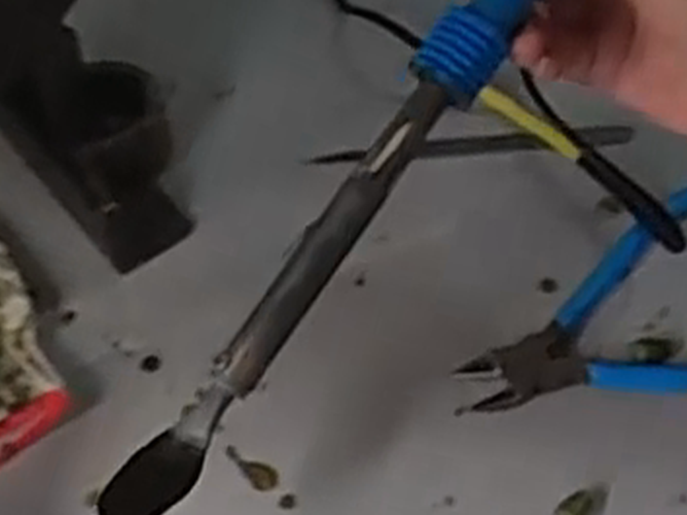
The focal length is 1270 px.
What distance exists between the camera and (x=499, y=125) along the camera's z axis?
58.1 cm

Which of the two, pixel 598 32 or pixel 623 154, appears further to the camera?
pixel 623 154

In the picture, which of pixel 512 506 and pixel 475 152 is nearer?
pixel 512 506

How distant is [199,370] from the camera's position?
1.679 feet

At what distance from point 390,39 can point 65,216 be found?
6.82 inches

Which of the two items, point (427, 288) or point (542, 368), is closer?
point (542, 368)

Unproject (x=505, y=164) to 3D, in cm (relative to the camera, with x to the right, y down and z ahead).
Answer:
(7.1, -4.1, 56.1)

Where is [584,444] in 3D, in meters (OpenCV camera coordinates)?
(0.090, 0.069, 0.469)

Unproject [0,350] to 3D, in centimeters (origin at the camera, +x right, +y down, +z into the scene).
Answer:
(-13.8, 3.8, 51.5)

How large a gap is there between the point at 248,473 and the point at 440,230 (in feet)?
0.448

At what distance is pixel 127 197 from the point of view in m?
0.550

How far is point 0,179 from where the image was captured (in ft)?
1.955

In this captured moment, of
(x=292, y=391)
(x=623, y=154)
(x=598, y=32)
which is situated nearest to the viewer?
(x=598, y=32)

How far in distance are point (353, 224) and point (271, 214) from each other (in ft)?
0.513

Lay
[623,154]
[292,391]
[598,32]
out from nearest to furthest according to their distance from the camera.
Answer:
[598,32]
[292,391]
[623,154]

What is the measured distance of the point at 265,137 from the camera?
1.905ft

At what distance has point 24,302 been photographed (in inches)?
20.82

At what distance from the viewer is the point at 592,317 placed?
0.497m

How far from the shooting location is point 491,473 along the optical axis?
1.536 feet

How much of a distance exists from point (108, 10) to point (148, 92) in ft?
0.138

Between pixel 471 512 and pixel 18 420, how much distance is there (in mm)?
178

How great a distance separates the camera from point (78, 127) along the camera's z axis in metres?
0.574

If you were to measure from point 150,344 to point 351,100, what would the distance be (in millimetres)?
159
